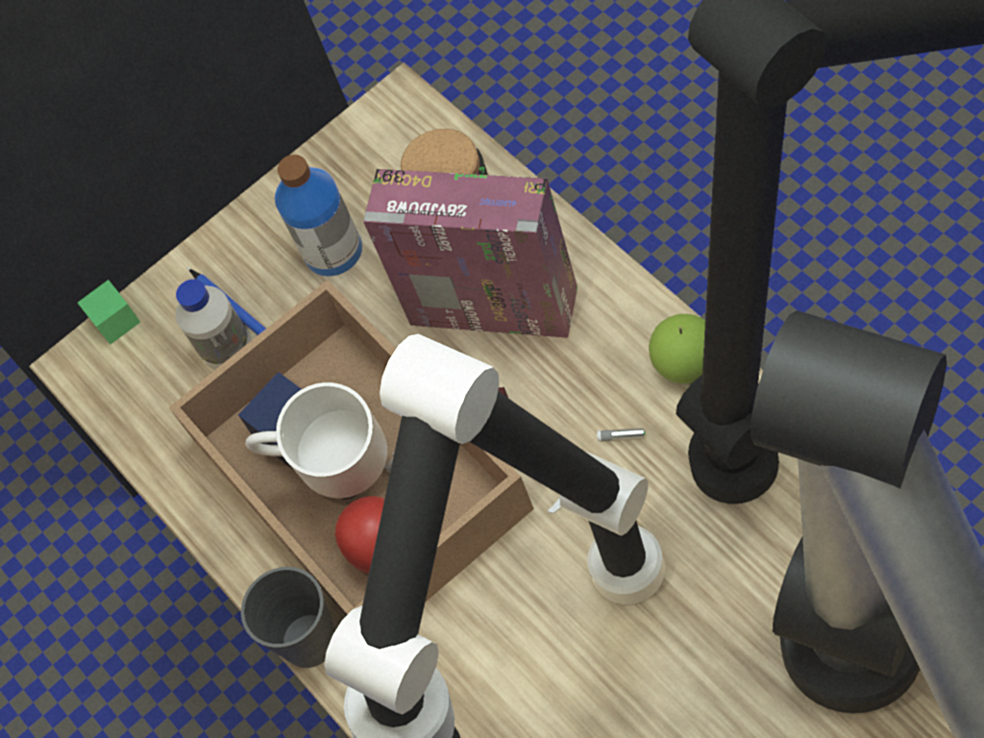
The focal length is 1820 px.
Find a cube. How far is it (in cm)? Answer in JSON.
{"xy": [109, 312], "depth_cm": 187.4}
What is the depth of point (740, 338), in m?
1.474
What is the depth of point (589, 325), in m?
1.809
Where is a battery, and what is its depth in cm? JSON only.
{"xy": [621, 434], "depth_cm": 173.5}
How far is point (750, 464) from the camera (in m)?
1.667
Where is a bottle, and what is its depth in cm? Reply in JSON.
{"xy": [209, 322], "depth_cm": 179.0}
